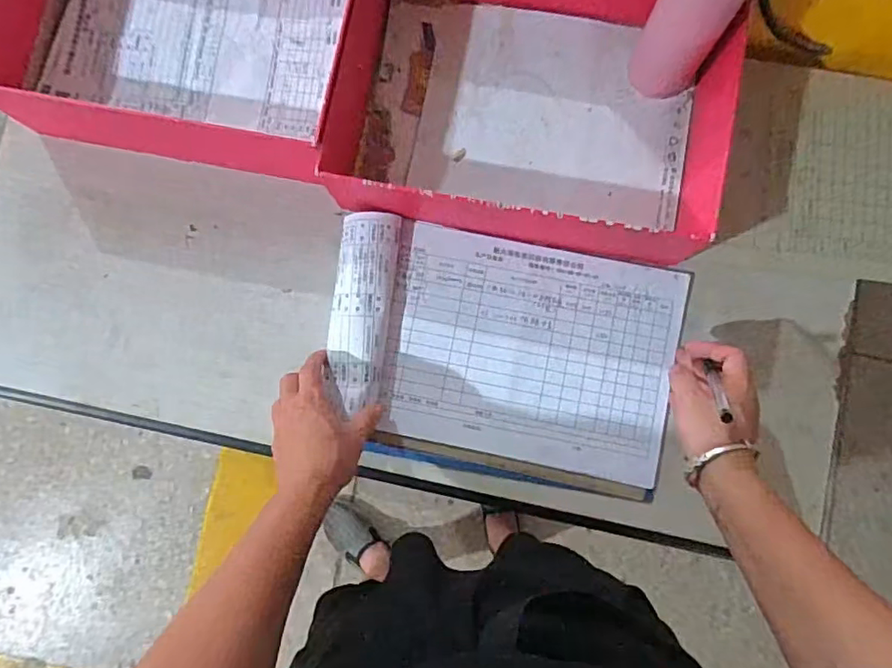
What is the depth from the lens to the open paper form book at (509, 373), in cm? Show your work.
Opposite edges: (329, 322), (667, 388)
Actual size across the view ≈ 33.5 cm
Size in pixels = sqrt((667 - 329)^2 + (388 - 322)^2) = 344 px
Focal length ≈ 580 px
Depth = focal length * actual size / size in pixels = 580 * 33.5 / 344 = 56.5 cm
